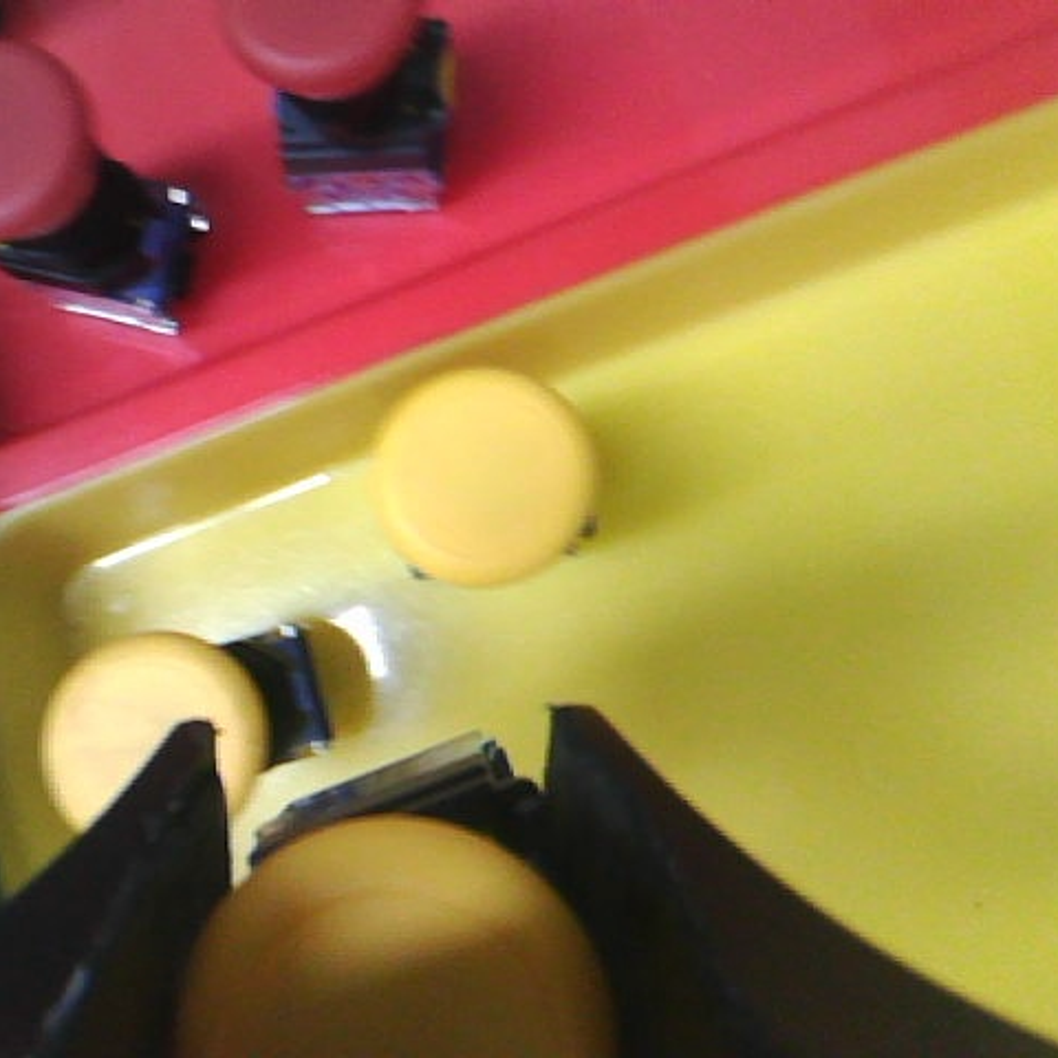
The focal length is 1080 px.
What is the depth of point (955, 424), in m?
0.248
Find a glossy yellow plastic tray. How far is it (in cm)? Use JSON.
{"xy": [821, 607], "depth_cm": 24.7}
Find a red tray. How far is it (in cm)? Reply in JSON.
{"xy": [627, 126], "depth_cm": 26.2}
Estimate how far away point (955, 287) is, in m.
0.252
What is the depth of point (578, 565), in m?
0.255
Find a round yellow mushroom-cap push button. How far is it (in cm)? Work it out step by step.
Pixel: (483, 457)
Edge pixels: (373, 477), (596, 477)
Span in the image = 596 - 373 = 223 px
Real span: about 3.8 cm
Depth = focal length * real span / span in the image = 1080 * 3.8 / 223 = 18.4 cm
